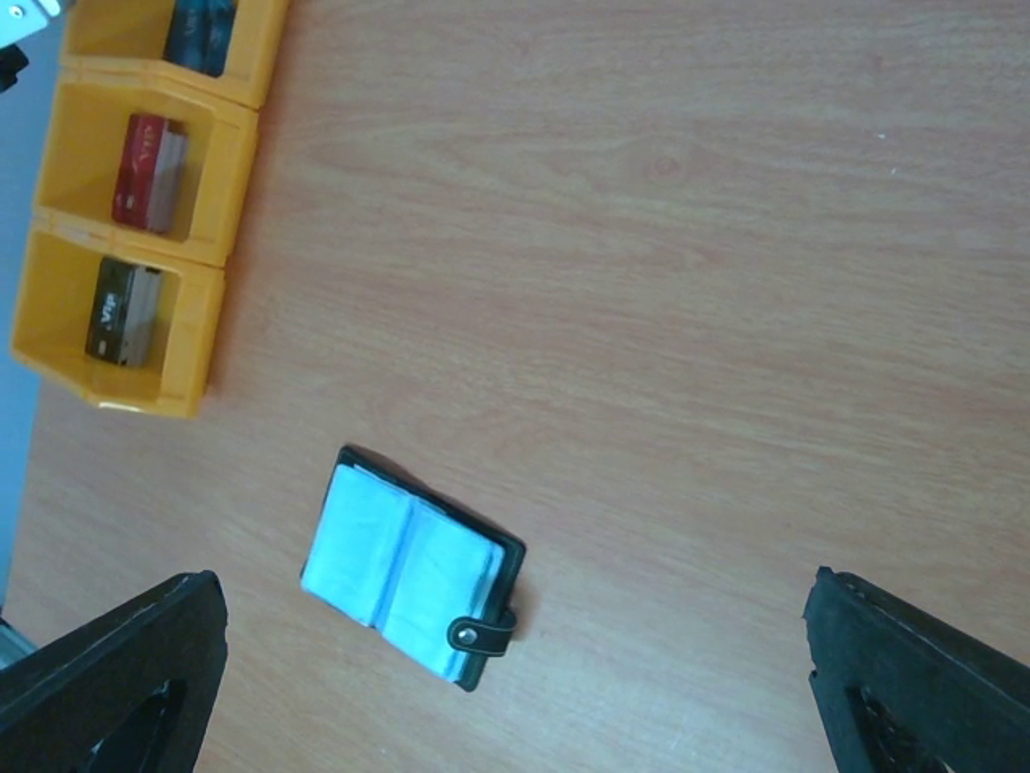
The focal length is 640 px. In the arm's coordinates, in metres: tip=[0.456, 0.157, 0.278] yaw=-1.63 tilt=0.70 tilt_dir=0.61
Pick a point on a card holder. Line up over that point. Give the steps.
Card holder: at (480, 636)
Where the gripper would land: (747, 483)
Offset right in the picture ≈ -0.145 m
Offset up in the picture ≈ -0.092 m
Picture right, in the arm's axes = (cos(yaw), sin(yaw)) = (cos(-1.63), sin(-1.63)) = (-0.059, -0.998)
Picture up, in the arm's axes = (-sin(yaw), cos(yaw)) = (0.998, -0.059)
Move = offset right × picture right + offset up × picture up = -0.145 × (-0.059, -0.998) + (-0.092) × (0.998, -0.059) = (-0.083, 0.150) m
Target = tip + move = (0.456, 0.157) + (-0.083, 0.150) = (0.373, 0.307) m
Distance to move = √((-0.083)² + 0.150²) = 0.171 m
Lined up already (within 0.02 m)? 0.171 ≥ 0.02, so no
